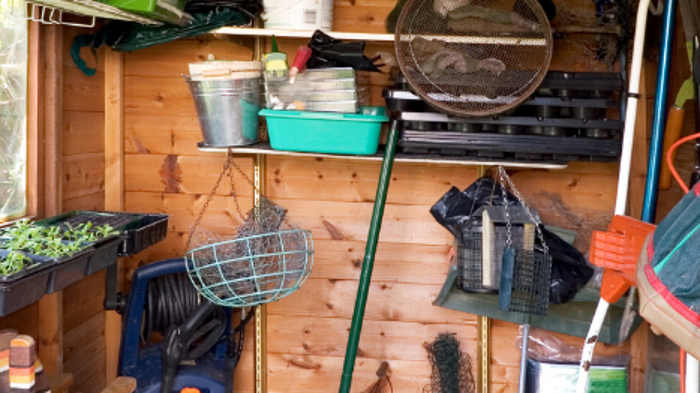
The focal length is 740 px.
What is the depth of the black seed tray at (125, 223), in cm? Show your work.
Opposite edges: (39, 222), (167, 228)
Actual size ≈ 38.5 cm
Size in pixels = √((167 - 39)² + (228 - 222)²) = 128 px
Depth = focal length · actual size / size in pixels = 740 · 38.5 / 128 = 222.6 cm
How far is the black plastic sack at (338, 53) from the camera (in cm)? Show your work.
Opposite edges: (306, 63), (378, 66)
Actual size ≈ 23.2 cm
Size in pixels = √((378 - 306)² + (66 - 63)²) = 72 px
Depth = focal length · actual size / size in pixels = 740 · 23.2 / 72 = 238.4 cm
